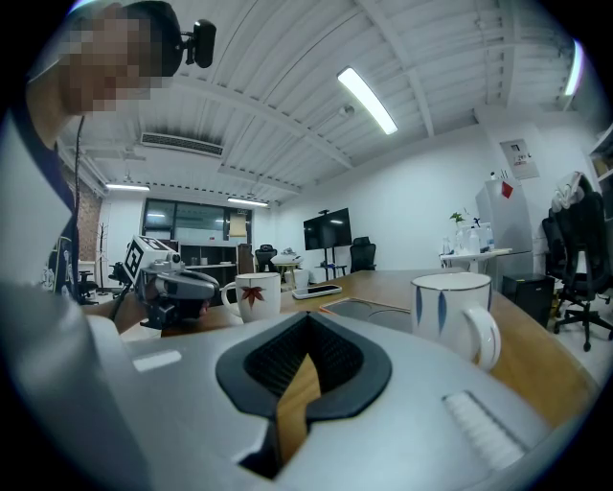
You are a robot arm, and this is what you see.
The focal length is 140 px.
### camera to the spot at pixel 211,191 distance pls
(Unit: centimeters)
About 400.3 centimeters from the camera.

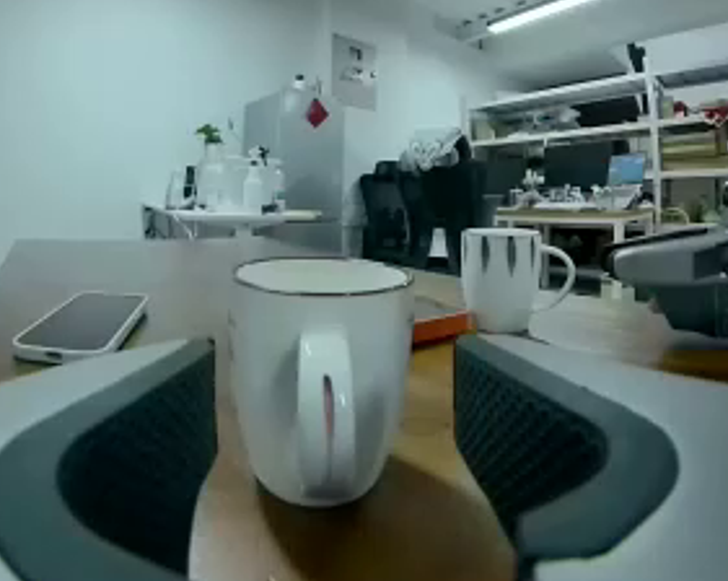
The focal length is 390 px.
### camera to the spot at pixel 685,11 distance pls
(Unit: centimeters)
About 261.6 centimeters from the camera.

